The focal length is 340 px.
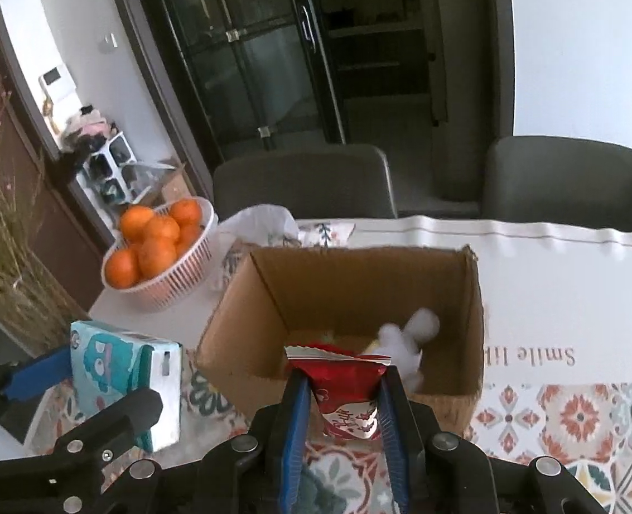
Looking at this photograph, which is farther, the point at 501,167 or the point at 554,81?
the point at 554,81

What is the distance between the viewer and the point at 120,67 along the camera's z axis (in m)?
1.345

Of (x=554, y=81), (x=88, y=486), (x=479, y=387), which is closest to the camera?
(x=88, y=486)

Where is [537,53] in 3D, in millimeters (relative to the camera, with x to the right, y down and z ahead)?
(765, -760, 884)

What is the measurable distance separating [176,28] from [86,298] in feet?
5.380

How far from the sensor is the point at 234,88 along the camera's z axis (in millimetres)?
1480

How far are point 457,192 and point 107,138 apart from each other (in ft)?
6.197

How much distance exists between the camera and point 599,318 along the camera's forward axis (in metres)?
0.347

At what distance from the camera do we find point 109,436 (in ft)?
0.330

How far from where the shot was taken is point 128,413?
115mm

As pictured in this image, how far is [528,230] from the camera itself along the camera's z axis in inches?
19.47

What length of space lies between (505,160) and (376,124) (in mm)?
2297

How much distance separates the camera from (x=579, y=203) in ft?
1.636

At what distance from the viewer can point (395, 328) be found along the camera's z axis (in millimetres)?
318

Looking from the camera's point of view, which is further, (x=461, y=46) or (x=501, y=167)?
(x=461, y=46)

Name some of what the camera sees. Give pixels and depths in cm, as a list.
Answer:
- red snack packet (342, 384): 11.1 cm

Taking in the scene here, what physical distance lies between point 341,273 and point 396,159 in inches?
77.81

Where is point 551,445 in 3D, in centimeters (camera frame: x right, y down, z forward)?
(25.2, 19.8, 26.3)
